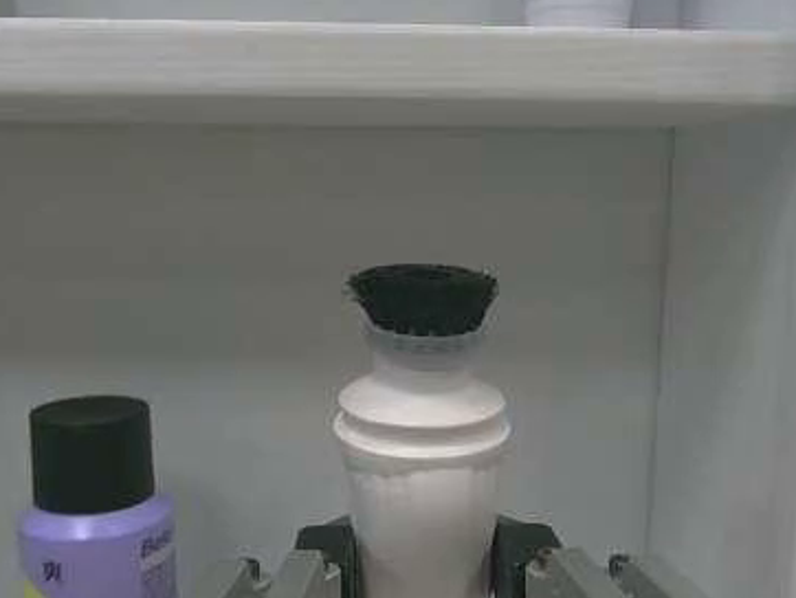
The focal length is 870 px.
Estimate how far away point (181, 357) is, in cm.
31.1
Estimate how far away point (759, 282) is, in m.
0.24
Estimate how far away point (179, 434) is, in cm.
31.5
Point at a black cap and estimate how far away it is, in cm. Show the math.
Location: (91, 443)
Opposite edges: (33, 458), (150, 451)
Span in pixels = sqrt((150 - 33)**2 + (458 - 451)**2) = 117 px
Physical span ~ 3.2 cm
Depth = focal length * physical span / span in pixels = 870 * 3.2 / 117 = 23.8 cm
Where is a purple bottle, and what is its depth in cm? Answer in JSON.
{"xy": [95, 530], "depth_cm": 24.2}
